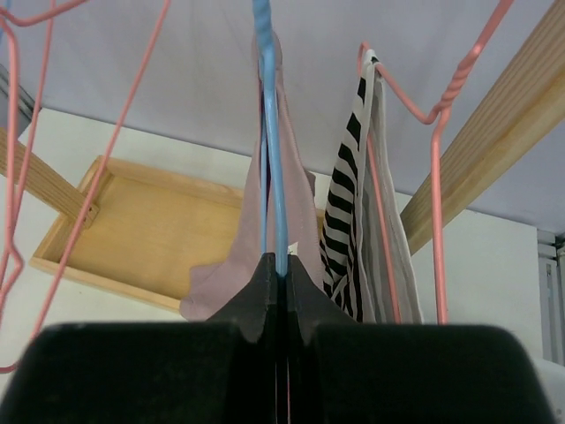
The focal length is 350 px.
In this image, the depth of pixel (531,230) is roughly 668 millimetres.
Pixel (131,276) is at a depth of 615 millimetres.
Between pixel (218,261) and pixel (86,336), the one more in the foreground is pixel (86,336).
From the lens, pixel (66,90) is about 718 millimetres away.
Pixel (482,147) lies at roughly 185 millimetres from the camera.
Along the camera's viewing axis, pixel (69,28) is 560 millimetres out.
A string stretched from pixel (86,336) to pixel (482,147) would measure 203 millimetres.
